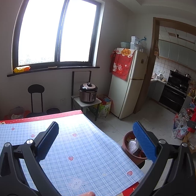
Any idea how far the black round-backed chair seen at <36, 96> is from point <118, 35> in meters?
Answer:
1.96 m
Checking: how far is the table seen at <66, 135> from my camera right now in meters?
Answer:
0.50 m
Please tell me whether the yellow packet seen at <21, 68> or the black round-backed chair seen at <36, 96> is farther from the camera.
Answer:
the black round-backed chair
How much distance separates the camera from point <51, 79> in meters?
Answer:
1.26 m
Which has the larger depth value, point <132, 29> or point <23, 50>?
Answer:
point <132, 29>
how far apart the yellow packet seen at <21, 68> and the table seen at <66, 135>
I need it in meters.
Answer:
1.09 m
Estimate, in the real 3D scene, the distance from point <162, 83> to point <140, 71>. I need it in meters.
Answer:
1.79 m
